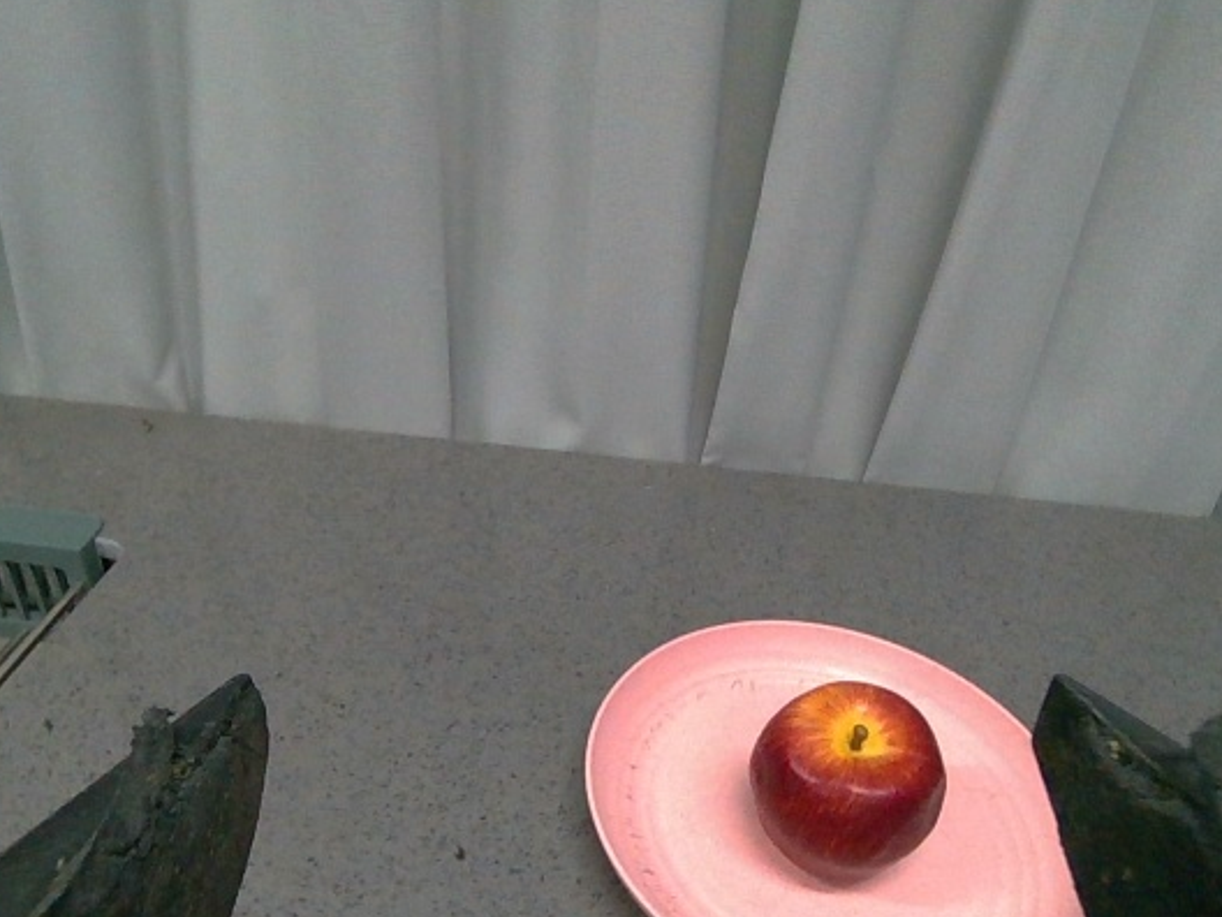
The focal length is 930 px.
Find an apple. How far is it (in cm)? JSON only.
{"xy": [848, 779], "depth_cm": 37.4}
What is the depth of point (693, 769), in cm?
45.8
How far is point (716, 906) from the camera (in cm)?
39.6
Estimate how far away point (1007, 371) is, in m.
0.656
